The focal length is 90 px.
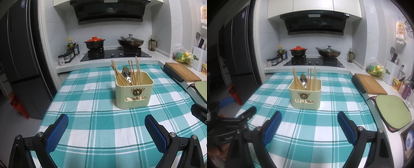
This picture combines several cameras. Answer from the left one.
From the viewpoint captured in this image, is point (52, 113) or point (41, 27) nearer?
point (52, 113)

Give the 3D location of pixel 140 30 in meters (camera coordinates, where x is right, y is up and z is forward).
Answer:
(0.541, 0.814, 1.103)

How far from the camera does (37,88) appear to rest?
869mm

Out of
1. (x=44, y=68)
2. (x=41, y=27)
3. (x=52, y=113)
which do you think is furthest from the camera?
(x=44, y=68)

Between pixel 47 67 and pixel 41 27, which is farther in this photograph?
pixel 47 67

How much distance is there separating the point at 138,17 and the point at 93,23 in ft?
2.050

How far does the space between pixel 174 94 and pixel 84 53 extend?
1.125 meters

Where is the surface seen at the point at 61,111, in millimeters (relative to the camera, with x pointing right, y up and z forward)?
(-216, -138, 414)

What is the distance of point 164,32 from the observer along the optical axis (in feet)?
2.636

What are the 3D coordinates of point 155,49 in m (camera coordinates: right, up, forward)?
(0.751, 0.515, 1.101)

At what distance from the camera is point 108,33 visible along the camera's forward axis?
3.799 feet

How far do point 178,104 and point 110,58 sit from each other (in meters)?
0.696

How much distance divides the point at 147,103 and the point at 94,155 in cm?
31.8

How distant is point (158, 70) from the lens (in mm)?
704

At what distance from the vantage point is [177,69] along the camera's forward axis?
0.526m

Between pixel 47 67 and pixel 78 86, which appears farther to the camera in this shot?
pixel 47 67

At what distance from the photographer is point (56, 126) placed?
0.257 feet

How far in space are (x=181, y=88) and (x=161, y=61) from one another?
0.377 meters

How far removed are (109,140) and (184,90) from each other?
57.2cm

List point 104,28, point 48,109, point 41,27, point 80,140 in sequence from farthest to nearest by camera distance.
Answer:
1. point 104,28
2. point 41,27
3. point 48,109
4. point 80,140

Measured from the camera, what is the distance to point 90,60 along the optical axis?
86.5cm

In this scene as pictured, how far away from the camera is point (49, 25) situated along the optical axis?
64.0cm

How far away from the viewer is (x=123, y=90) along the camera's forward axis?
0.343 metres
